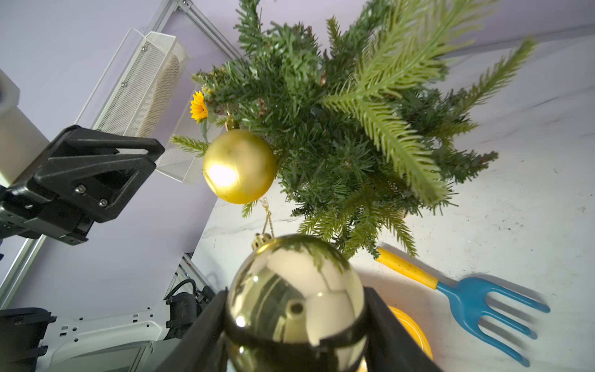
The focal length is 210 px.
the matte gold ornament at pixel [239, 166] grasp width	2.2 inches
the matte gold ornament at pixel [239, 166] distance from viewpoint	6.1 inches
